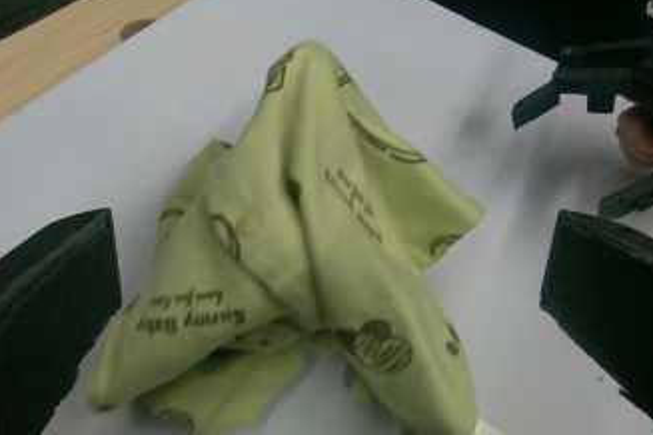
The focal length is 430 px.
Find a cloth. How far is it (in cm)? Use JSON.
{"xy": [308, 256], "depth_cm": 17.5}
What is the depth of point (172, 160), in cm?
32.2
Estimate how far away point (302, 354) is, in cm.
25.9
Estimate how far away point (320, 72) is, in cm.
20.0
